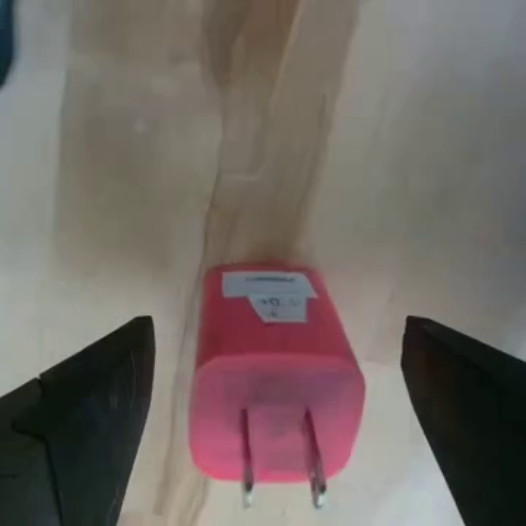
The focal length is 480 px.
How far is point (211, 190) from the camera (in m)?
0.116
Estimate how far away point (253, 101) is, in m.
0.108
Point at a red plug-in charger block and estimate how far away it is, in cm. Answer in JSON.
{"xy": [279, 385], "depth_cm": 8.9}
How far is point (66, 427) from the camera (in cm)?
6.4
